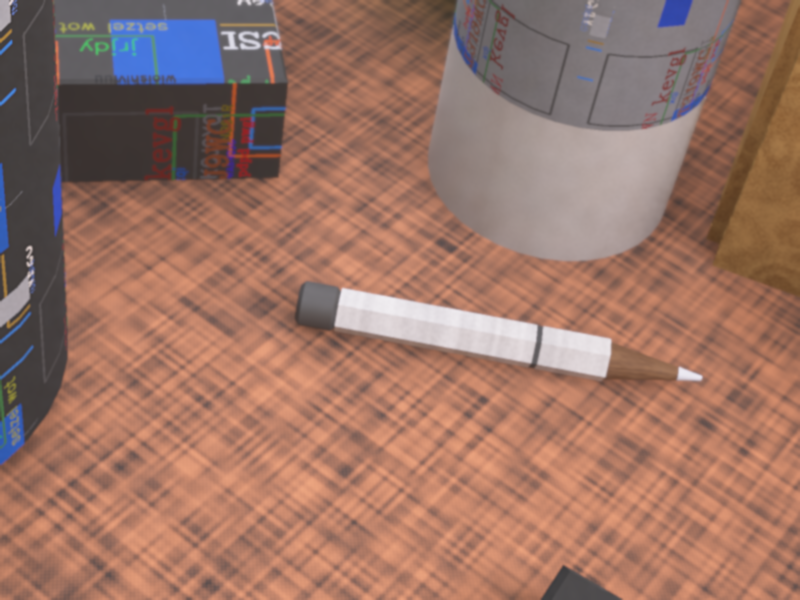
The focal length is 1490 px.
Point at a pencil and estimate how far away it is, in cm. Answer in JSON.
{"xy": [476, 335], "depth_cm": 31.6}
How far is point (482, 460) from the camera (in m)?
0.304
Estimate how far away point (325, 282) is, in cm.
33.2
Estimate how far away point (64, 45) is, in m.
0.328
